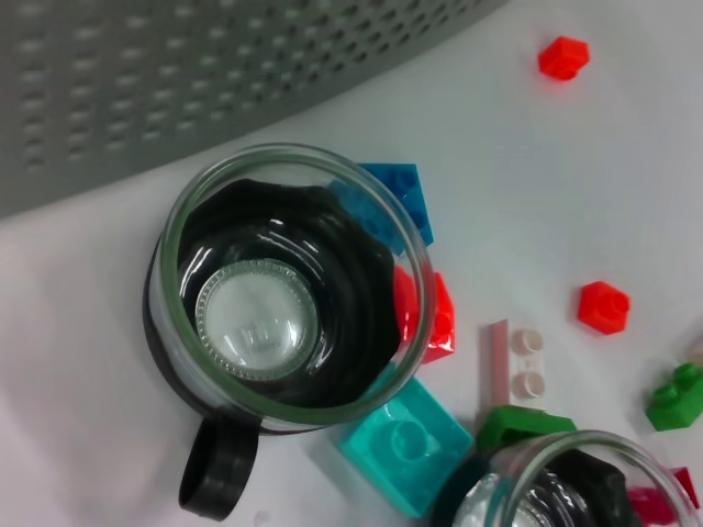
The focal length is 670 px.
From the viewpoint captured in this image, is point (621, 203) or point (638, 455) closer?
point (638, 455)

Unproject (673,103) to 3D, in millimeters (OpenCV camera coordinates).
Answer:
(164, -82, 336)

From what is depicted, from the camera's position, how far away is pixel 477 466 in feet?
0.66

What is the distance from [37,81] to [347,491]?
144mm

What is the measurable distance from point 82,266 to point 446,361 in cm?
12.4

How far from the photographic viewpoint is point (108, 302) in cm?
19.6

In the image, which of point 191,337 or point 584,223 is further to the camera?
point 584,223

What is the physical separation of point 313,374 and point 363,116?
0.341 ft

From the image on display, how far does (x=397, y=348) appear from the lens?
19.3 centimetres

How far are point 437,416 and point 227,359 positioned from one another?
70mm

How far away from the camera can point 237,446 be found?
16.5cm

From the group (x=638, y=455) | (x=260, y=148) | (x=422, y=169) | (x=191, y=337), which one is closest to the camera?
(x=191, y=337)

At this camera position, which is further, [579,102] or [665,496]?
[579,102]

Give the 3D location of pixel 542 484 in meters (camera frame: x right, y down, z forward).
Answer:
(0.062, 0.069, 0.213)

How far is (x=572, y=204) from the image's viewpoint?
0.936 feet

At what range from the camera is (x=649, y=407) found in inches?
10.54

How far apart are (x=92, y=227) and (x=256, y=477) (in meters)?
0.09

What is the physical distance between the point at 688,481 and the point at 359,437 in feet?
0.45

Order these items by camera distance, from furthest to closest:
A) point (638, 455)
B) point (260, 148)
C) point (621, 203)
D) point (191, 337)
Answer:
point (621, 203), point (638, 455), point (260, 148), point (191, 337)

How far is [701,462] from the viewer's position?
271mm

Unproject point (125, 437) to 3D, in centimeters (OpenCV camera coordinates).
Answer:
(-6.1, 4.7, 18.7)

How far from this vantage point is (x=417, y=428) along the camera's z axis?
214 millimetres

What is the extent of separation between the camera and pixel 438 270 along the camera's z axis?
24.8cm
